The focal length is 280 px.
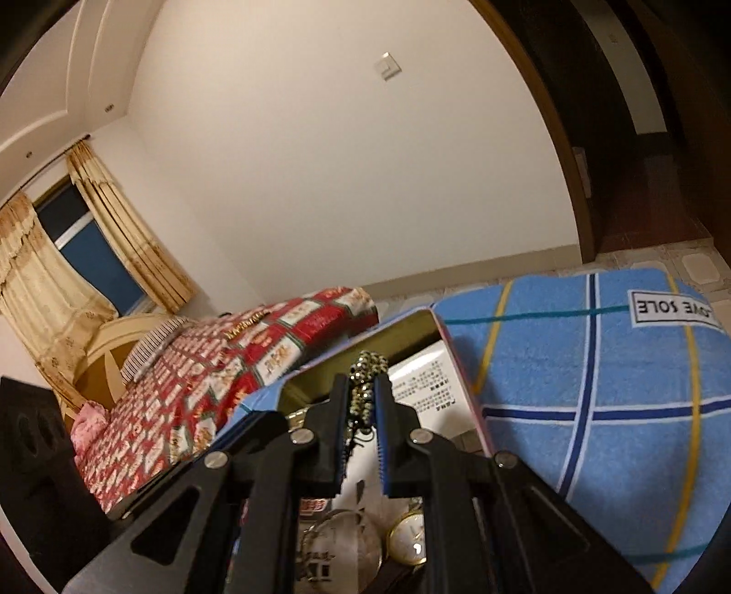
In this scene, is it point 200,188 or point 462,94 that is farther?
point 200,188

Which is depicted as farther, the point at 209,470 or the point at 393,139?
the point at 393,139

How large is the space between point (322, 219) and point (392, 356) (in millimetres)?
1360

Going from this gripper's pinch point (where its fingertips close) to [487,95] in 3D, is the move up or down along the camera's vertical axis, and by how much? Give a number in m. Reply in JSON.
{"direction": "up", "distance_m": 0.799}

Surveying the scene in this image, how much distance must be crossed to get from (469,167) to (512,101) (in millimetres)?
339

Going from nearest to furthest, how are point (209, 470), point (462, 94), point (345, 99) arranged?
point (209, 470) < point (462, 94) < point (345, 99)

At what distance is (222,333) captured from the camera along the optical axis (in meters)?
0.794

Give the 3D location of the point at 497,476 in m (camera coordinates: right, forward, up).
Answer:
(0.039, 0.060, -0.045)

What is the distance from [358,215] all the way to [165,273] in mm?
1560

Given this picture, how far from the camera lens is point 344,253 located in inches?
61.86

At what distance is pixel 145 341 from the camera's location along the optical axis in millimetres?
1489

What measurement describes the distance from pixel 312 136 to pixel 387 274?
0.829m

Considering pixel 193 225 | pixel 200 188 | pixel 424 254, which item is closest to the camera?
pixel 424 254

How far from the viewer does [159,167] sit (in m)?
1.724

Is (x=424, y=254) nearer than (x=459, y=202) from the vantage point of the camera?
No

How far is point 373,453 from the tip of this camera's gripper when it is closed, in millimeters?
87

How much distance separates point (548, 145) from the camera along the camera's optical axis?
69.7 cm

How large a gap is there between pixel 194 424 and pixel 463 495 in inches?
18.67

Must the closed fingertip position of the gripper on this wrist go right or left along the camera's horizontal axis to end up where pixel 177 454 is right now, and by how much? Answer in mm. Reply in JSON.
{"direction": "left", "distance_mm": 291}

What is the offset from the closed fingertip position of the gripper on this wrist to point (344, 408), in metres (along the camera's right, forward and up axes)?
(-0.006, -0.028, 0.000)

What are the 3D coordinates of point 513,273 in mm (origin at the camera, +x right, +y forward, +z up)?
(722, 1146, 182)

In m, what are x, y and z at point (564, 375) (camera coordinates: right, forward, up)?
(0.129, 0.137, -0.039)

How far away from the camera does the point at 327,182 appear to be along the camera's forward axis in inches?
50.07

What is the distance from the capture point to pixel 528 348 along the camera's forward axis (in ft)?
0.554

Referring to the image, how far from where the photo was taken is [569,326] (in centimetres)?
15.4

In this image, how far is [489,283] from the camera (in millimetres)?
1248

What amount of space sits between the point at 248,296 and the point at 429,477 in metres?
2.511
